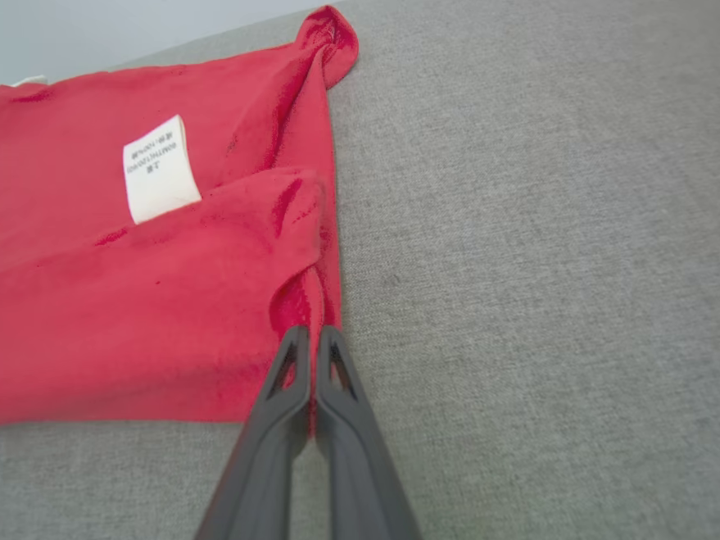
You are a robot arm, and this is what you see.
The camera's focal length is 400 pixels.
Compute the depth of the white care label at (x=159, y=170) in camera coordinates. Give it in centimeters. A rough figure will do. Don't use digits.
eighteen centimetres
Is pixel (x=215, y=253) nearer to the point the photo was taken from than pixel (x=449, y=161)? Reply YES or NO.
YES
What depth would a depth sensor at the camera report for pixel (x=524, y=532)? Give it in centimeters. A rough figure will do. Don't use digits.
ten centimetres
